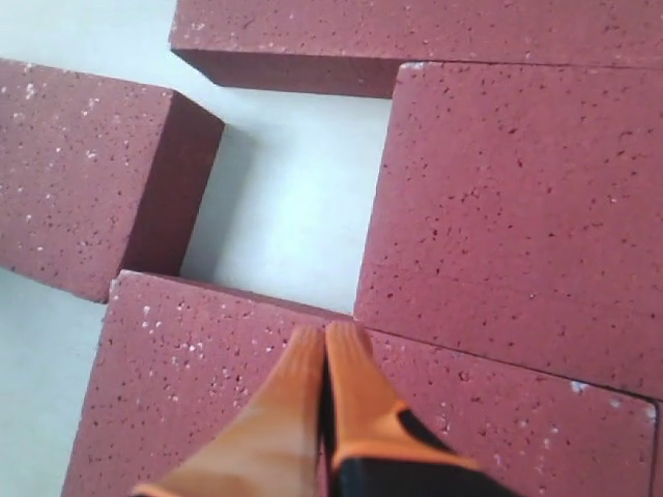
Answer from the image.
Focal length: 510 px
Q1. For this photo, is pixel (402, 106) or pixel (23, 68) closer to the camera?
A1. Pixel (402, 106).

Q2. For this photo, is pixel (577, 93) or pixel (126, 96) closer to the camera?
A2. Pixel (577, 93).

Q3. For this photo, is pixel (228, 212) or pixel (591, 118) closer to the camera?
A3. Pixel (591, 118).

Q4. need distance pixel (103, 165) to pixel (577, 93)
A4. Approx. 9.0 inches.

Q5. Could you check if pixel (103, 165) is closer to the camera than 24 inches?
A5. Yes.

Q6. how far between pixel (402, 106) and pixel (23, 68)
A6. Approx. 9.1 inches.

